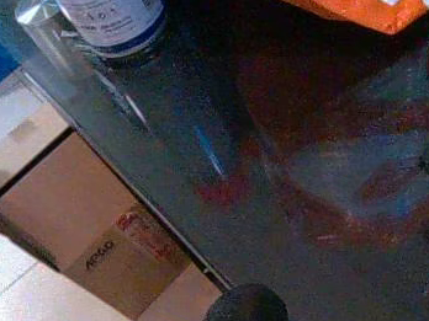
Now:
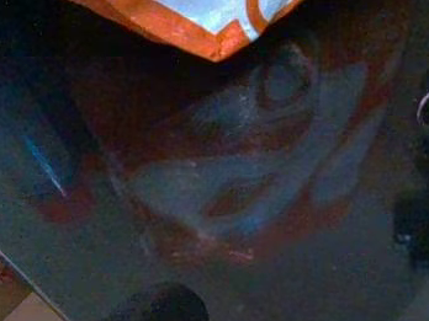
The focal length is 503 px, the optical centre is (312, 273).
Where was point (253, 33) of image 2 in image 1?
out of view
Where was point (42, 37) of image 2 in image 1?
[216, 27]
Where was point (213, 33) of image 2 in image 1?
[391, 4]
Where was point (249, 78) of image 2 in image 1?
[420, 49]
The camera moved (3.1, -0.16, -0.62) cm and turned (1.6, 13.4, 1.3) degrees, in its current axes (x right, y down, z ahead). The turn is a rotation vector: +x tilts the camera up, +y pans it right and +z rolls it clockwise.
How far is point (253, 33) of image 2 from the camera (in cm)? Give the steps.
Same point in image 1: out of view, so can't triangulate
Estimated depth: about 30.8 cm
